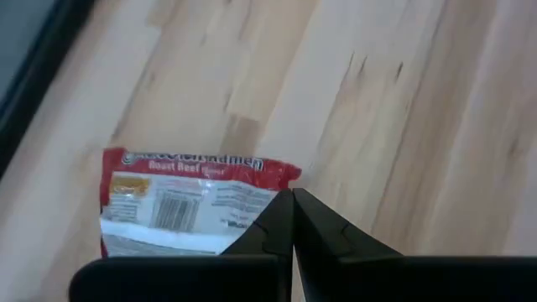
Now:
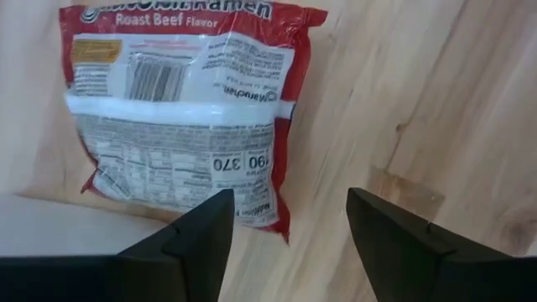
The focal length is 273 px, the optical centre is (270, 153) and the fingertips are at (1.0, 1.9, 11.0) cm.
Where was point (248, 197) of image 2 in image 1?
out of view
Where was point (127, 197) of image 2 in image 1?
out of view
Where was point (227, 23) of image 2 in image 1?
[232, 173]
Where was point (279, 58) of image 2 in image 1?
[268, 197]
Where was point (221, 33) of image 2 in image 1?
[227, 179]
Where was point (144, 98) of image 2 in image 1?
[166, 226]
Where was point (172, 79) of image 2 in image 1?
[188, 211]
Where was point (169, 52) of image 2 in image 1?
[187, 190]
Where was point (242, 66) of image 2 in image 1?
[241, 205]
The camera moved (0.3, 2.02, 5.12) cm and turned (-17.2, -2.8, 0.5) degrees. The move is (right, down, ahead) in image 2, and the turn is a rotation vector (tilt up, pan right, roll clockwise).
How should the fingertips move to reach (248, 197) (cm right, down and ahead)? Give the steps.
Match in image 1: out of view, so can't triangulate
Depth ~ 13.1 cm
Right of the camera = (x - centre x) * depth / focal length = (248 - 270) * 13.1 / 273 = -1.1 cm
Down from the camera = (y - centre y) * depth / focal length = (197 - 153) * 13.1 / 273 = 2.1 cm
From the fingertips = (right, down, depth) - fingertips = (-1.1, 2.1, 13.1) - (1.0, 1.9, 11.0) = (-2.1, 0.2, 2.1) cm
Would the fingertips close on that exact spot? no
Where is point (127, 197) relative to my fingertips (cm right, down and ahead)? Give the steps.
Match in image 1: out of view, so can't triangulate
Depth ~ 15.1 cm
Right of the camera = (x - centre x) * depth / focal length = (127 - 270) * 15.1 / 273 = -7.9 cm
Down from the camera = (y - centre y) * depth / focal length = (197 - 153) * 15.1 / 273 = 2.4 cm
From the fingertips = (right, down, depth) - fingertips = (-7.9, 2.4, 15.1) - (1.0, 1.9, 11.0) = (-8.9, 0.5, 4.1) cm
Would the fingertips close on that exact spot? no
